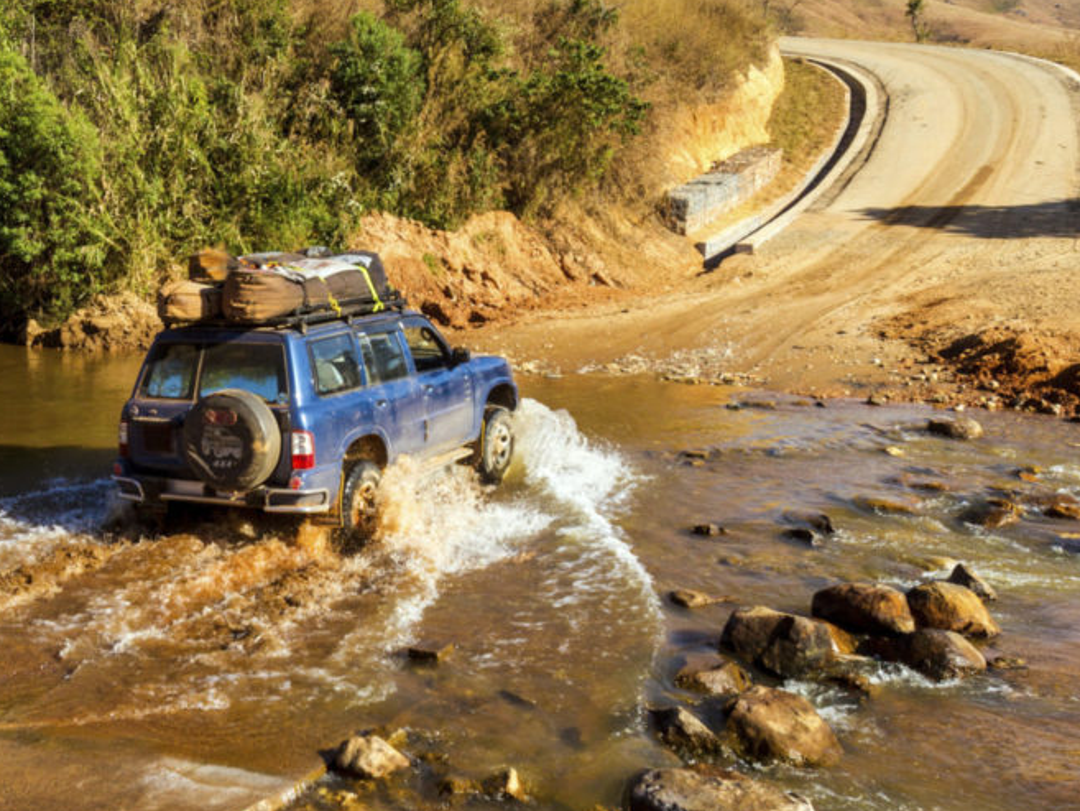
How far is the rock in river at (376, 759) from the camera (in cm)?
542.2
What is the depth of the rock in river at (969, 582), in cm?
803.9
